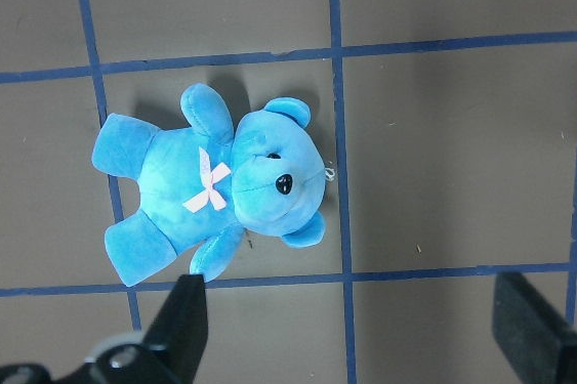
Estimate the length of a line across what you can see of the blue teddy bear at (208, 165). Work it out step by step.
Physical size ~ 16.7 cm
Edge pixels: (196, 84), (224, 268)
Size in the image = sqrt((224 - 196)**2 + (268 - 84)**2) = 186 px
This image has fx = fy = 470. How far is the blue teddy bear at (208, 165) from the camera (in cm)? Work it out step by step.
Distance from the camera = focal length * physical size / size in the image = 470 * 16.7 / 186 = 42.2 cm
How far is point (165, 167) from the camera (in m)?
0.422
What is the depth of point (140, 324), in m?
0.514
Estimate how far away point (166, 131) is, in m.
0.440
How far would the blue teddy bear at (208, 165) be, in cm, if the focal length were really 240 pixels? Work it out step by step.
Distance from the camera = focal length * physical size / size in the image = 240 * 16.7 / 186 = 21.5 cm
